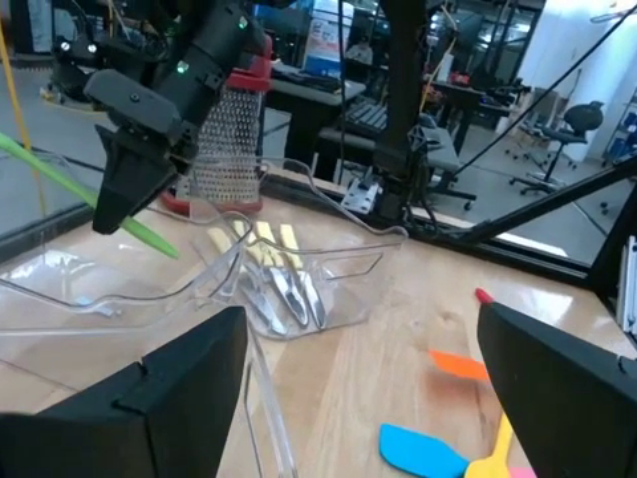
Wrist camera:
What distance separates the surface at (555,161) from the camera? [m]
Answer:
4.345
Figure out whether the surface at (266,323) or the surface at (114,43) is nearer the camera.
Answer:
surface at (114,43)
Less than 0.03 m from the camera: is that where the surface at (178,341) is? Reply YES or NO.
Answer:
NO
Depth of the surface at (341,259) from the viewer? [m]
Answer:
0.399
What's the camera's distance to the surface at (487,174)? [m]
Answer:
4.253
How far is the surface at (266,323) to the surface at (544,380)? [m]
Answer:
0.367
